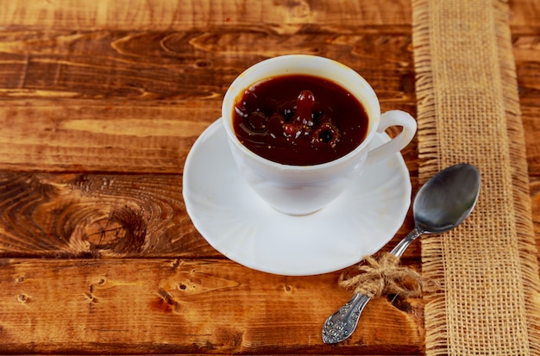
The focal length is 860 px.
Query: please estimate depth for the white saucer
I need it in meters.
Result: Approximately 0.499m
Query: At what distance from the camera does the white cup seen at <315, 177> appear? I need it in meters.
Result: Approximately 0.461m
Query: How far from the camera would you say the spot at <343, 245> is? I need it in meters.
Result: Approximately 0.492m
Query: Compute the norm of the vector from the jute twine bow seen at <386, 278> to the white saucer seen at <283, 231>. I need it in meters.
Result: Approximately 0.064m
